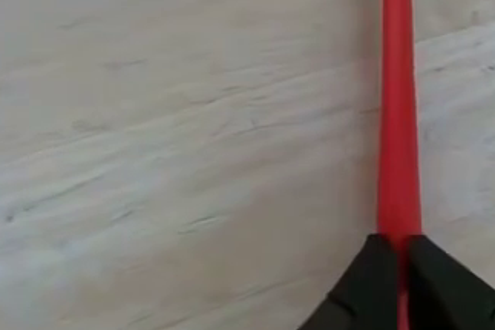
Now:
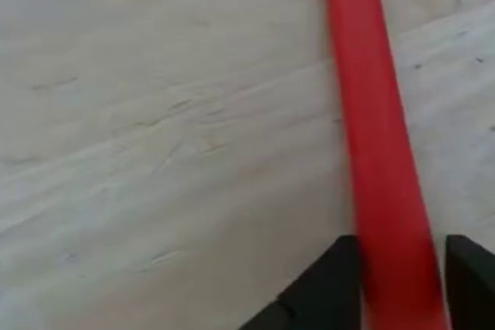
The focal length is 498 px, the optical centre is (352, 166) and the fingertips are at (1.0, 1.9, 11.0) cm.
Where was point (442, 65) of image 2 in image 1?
[458, 70]
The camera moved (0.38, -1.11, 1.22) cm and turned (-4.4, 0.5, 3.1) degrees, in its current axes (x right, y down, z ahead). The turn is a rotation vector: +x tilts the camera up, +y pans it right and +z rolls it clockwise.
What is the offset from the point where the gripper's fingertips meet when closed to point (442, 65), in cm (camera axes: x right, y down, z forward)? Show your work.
In image 1: (458, 70)
Lens distortion: small
Corrected for the turn = (458, 70) rotated by (4.4, -0.5, -3.1) degrees = (449, 24)
Disparity in y = 24 − 65 = -41 px
Pixels from centre = 24 − 166 = -142 px
Depth = (focal length × move down − pixels from centre × move ahead) / disparity = (498 × (-1.11) − (-142) × 1.22) / (-41) = (-552.78 − (-173.24)) / (-41) = -379.54 / (-41) = 9.3 cm
Right of the camera = (x − centre x) × depth / focal length = (442 − 352) × 9.3 / 498 = 1.7 cm
Down from the camera = (y − centre y) × depth / focal length = (65 − 166) × 9.3 / 498 = -1.9 cm
Offset = (right, down, depth) − fingertips = (1.7, -1.9, 9.3) − (1.0, 1.9, 11.0) = (0.7, -3.8, -1.7) cm
Is that point where the fingertips would close? no
